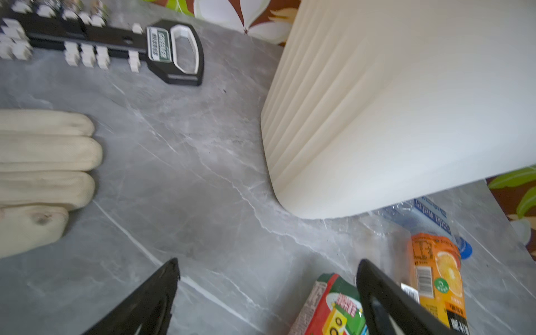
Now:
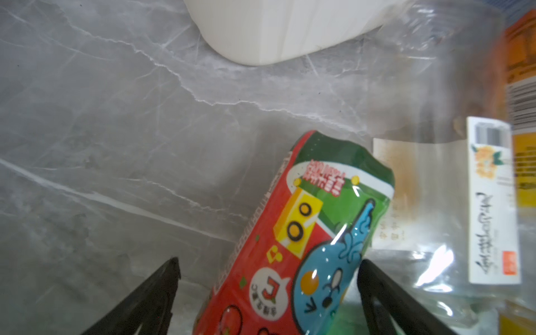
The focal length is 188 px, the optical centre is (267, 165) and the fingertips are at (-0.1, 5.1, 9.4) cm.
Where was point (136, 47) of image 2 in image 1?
[234, 184]
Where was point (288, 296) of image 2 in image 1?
out of view
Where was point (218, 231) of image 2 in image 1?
[262, 326]
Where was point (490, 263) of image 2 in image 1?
out of view
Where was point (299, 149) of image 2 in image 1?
[332, 284]
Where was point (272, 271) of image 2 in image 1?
out of view
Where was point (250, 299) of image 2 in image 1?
out of view
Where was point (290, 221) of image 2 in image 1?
[331, 327]
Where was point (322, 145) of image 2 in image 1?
[344, 285]
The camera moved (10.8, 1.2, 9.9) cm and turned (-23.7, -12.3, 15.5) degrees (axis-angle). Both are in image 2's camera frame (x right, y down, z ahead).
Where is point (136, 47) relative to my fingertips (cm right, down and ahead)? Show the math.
Match in image 1: (234, 184)
Lens distortion: small
With the camera's turn undone = (234, 184) rotated by (23.7, 12.3, -15.5) degrees = (270, 108)
Parallax in x = 270 - 136 = 134 px
Pixels from centre = 270 - 267 = 3 px
Depth = (focal length * move right - pixels from centre * move ahead) / parallax = (188 * 10.8 - 3 * 9.9) / 134 = (2030.4 - 29.7) / 134 = 2000.7 / 134 = 14.9 cm
Right of the camera ≈ -10.4 cm
Down from the camera ≈ -8.8 cm
From the fingertips = (right, down, depth) - fingertips = (-10.4, -8.8, 14.9) - (-0.1, 5.1, 9.4) = (-10.3, -13.9, 5.5) cm
Is that point where the fingertips would close? no
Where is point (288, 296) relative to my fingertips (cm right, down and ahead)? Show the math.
Match in image 1: out of view, so can't triangulate
Estimated depth ≈ 7.8 cm
Right of the camera ≈ 0.9 cm
Down from the camera ≈ 5.1 cm
From the fingertips = (right, down, depth) - fingertips = (0.9, 5.1, 7.8) - (-0.1, 5.1, 9.4) = (1.0, 0.0, -1.6) cm
Is that point where the fingertips would close? yes
